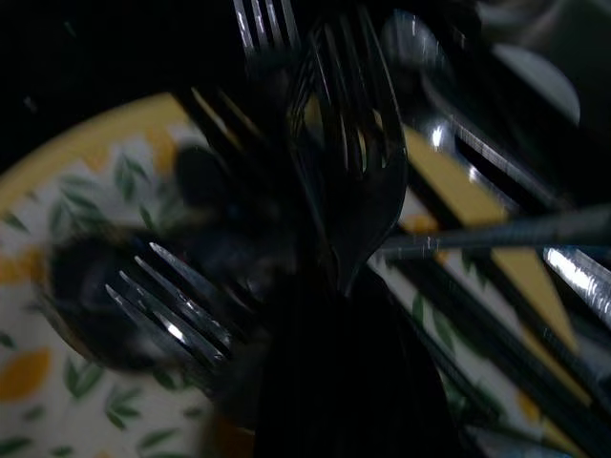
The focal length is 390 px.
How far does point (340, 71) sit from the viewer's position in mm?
118

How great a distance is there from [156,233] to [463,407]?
0.12m

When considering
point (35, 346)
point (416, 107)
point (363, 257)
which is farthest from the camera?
point (416, 107)

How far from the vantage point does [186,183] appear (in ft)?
0.45

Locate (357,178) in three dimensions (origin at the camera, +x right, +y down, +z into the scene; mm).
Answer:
(12, -13, 102)

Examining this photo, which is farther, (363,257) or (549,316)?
(549,316)

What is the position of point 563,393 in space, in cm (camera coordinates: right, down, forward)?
(8.0, 5.4, 12.5)

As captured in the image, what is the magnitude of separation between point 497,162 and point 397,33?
0.289 feet

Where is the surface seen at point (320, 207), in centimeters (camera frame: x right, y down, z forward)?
(0.2, -0.5, 10.4)

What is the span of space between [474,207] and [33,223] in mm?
151

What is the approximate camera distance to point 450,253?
0.13 m

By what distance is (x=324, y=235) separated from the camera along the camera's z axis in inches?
3.94

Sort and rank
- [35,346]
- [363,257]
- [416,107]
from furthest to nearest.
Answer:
[416,107] → [35,346] → [363,257]

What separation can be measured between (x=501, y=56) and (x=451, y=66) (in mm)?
36

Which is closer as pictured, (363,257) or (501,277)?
(363,257)

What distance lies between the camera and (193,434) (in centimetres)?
11.3

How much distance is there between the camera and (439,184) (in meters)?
0.15

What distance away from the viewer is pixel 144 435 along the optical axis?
0.11 m

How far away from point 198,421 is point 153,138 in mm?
95

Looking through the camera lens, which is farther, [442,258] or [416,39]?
[416,39]

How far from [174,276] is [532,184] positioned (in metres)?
0.14

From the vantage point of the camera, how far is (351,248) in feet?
0.31

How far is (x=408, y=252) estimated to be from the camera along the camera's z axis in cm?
13.3
